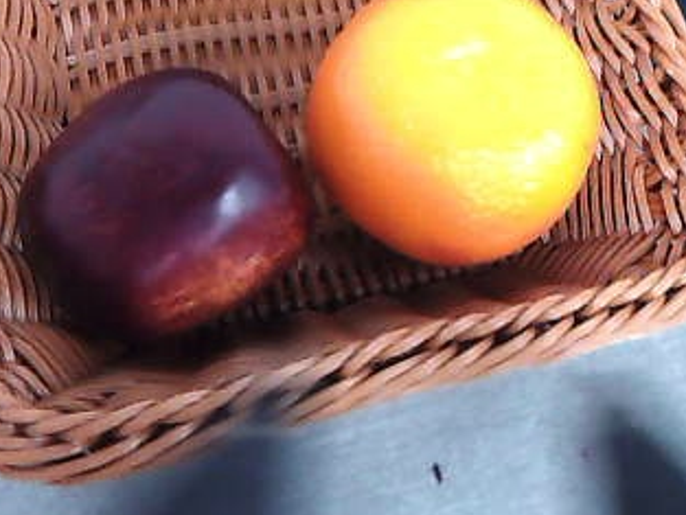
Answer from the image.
- If this image were shown on a transparent display and viewed from its front, is the dark red-purple fruit seen at (163, 200) to the left or right of the orange fruit seen at (454, 123)?
- Left.
- Does a push to the right in the image carry the dark red-purple fruit seen at (163, 200) toward or away from the orange fruit seen at (454, 123)?
- Toward.
